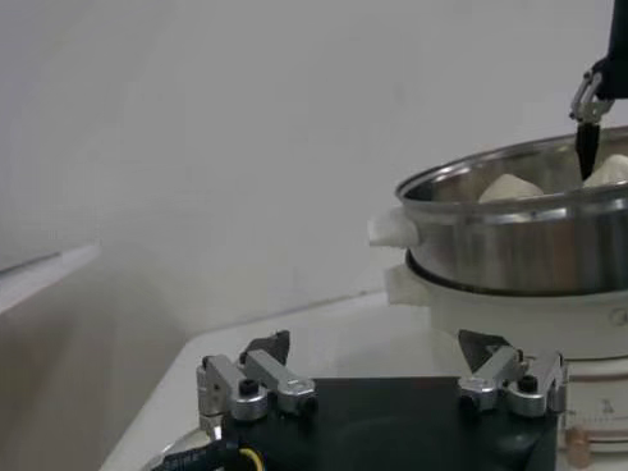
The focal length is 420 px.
Question: Along the viewing direction, how far away is pixel (x=434, y=172)?
Answer: 48.3 cm

Question: Is the distance from the camera to pixel (x=503, y=190) smaller than the distance from the camera to pixel (x=283, y=135)? (yes/no)
Answer: Yes

Question: What's the distance from my viewpoint to pixel (x=96, y=387)?
Answer: 82.4 cm

Question: Can you tell how far pixel (x=296, y=216) is from the camera?
Answer: 72.7 cm

